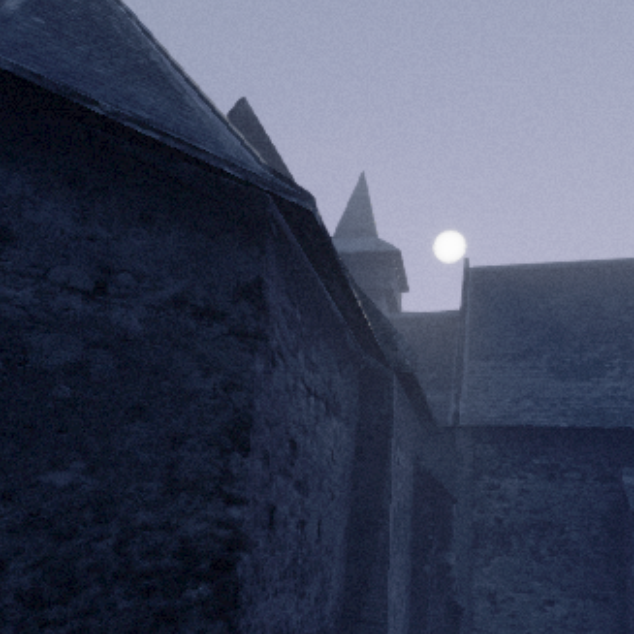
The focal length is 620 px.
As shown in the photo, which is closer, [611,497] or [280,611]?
[280,611]

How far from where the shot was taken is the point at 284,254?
7.48 m

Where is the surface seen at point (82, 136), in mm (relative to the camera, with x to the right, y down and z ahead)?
(-2214, -1660, 5902)

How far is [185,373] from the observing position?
5.89m

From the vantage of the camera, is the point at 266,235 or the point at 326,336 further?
the point at 326,336

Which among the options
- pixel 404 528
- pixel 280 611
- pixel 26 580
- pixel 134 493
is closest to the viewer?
pixel 26 580

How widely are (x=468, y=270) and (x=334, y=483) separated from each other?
47.8 feet

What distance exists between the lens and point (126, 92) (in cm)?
664

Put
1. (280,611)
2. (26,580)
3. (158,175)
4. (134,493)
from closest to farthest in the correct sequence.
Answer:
(26,580) → (134,493) → (158,175) → (280,611)

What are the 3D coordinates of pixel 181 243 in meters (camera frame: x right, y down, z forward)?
(-1.37, -0.71, 6.22)

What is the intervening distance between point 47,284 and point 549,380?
52.5 feet

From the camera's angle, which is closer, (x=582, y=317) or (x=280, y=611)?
(x=280, y=611)

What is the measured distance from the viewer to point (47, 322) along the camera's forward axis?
5261mm

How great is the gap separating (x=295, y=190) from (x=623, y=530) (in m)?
14.0

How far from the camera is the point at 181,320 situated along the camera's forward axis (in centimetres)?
601

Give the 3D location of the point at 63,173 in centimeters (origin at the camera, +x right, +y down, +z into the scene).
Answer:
(-233, -128, 570)

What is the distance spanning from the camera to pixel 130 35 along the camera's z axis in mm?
7961

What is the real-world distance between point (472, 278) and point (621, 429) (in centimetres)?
803

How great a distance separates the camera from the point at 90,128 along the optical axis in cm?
597

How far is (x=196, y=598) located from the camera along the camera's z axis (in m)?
5.38

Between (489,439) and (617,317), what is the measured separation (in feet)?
19.9

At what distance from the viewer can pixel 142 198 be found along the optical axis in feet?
20.0

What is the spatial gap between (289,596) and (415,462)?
344 inches
